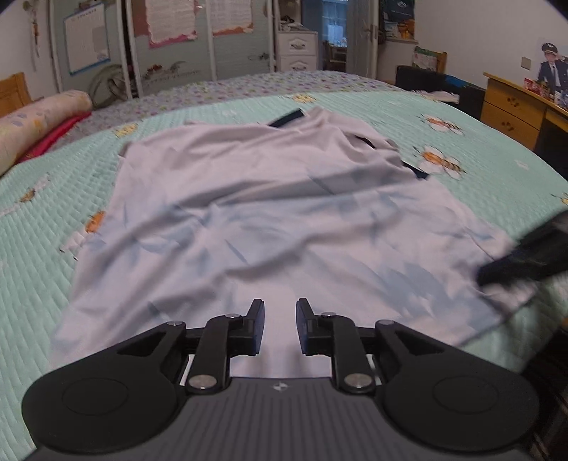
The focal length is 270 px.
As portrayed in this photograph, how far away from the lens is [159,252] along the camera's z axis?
0.869 ft

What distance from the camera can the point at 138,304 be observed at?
0.687 ft

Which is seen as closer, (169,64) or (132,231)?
(132,231)

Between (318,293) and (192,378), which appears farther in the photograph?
(318,293)

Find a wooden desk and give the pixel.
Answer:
(515, 106)

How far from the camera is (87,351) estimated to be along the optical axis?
17.1cm

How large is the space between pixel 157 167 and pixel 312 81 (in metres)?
1.046

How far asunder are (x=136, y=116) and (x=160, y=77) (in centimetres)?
147.5

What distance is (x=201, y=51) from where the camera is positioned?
1.826 meters

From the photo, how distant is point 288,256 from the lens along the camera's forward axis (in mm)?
248

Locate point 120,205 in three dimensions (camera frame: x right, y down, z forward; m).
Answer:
(-0.223, -0.050, 0.321)

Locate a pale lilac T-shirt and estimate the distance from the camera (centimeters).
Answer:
[249,199], 32.3 centimeters

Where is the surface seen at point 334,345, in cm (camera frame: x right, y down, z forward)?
(1.8, 3.4, 8.0)

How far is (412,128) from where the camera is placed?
57.2 centimetres

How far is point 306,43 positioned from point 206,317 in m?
2.666

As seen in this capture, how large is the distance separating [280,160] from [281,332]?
27.5 cm

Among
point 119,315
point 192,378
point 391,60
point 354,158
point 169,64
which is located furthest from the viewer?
point 391,60

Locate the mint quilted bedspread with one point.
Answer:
(43,248)

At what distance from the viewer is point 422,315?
0.191m

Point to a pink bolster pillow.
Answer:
(39,117)

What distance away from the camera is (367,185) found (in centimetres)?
32.7
